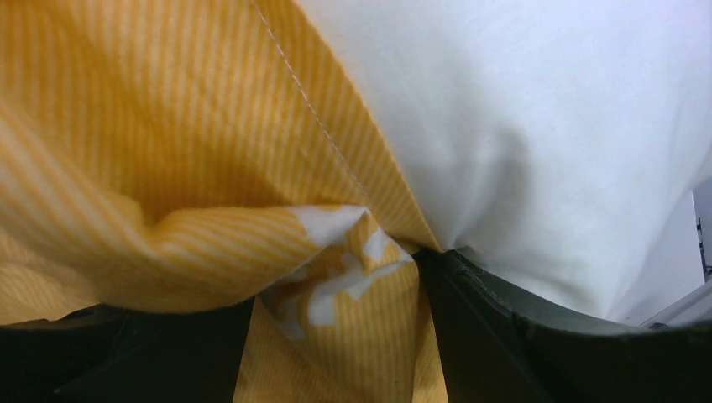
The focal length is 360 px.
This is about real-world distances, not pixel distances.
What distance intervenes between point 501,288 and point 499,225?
42mm

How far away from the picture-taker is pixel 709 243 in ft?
1.85

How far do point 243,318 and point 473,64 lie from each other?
0.362 feet

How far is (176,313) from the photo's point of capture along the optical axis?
3.23 inches

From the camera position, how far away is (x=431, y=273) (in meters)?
0.12

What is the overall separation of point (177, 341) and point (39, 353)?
0.04 m

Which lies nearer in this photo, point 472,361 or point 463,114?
point 472,361

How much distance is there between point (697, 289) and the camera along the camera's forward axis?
527 millimetres

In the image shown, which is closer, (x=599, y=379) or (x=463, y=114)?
(x=599, y=379)

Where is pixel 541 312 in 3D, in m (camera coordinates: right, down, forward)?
(0.039, 0.022, 0.075)

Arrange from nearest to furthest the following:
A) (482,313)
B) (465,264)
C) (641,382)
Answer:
(641,382), (482,313), (465,264)

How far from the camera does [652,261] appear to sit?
48.0 cm

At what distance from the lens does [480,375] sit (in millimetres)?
86

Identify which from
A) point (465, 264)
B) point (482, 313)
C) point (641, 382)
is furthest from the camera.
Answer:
point (465, 264)

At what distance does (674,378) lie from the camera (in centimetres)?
3.8

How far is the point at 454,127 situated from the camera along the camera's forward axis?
11.7 cm

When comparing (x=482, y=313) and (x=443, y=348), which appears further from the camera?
(x=443, y=348)

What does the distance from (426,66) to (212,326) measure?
0.326ft

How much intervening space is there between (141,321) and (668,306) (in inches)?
25.52

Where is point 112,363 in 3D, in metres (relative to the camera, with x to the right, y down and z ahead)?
(-0.041, 0.027, 0.061)

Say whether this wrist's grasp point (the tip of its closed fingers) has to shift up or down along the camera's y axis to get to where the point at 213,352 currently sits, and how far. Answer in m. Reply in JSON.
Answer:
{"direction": "down", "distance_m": 0.024}

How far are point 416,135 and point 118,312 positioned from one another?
92 mm

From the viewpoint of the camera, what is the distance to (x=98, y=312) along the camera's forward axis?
0.240ft

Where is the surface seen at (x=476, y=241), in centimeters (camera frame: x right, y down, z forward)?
(4.4, 1.3, 13.1)

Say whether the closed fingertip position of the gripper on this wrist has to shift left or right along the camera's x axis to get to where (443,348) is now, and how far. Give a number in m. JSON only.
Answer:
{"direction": "right", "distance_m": 0.035}

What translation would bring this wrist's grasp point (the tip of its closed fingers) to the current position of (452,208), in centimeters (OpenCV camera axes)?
(3.9, -1.6, -2.6)

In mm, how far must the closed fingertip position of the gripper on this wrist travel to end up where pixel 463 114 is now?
70
